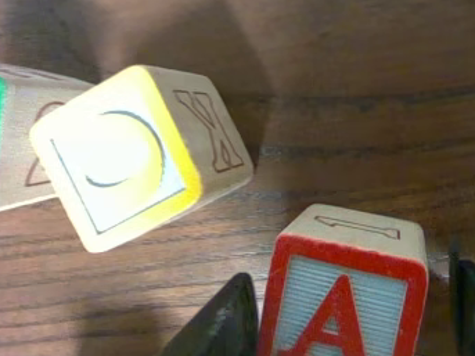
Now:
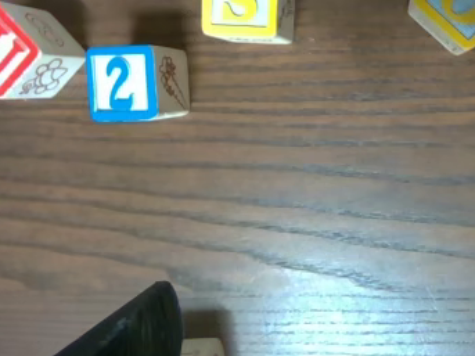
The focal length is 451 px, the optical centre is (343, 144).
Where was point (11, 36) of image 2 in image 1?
out of view
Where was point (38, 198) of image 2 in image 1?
out of view
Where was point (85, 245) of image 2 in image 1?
out of view
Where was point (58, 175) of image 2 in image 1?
out of view
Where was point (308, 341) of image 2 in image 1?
out of view
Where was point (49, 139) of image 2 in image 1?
out of view
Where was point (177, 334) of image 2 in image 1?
on the gripper
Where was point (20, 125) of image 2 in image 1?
out of view
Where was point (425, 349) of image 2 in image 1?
out of view
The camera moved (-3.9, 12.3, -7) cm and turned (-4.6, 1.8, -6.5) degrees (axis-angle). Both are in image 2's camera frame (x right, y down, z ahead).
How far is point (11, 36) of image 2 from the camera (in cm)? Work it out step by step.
In image 1: out of view, so can't triangulate
Depth ≈ 18.4 cm
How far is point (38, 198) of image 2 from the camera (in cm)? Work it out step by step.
In image 1: out of view, so can't triangulate
Depth ≈ 22.6 cm
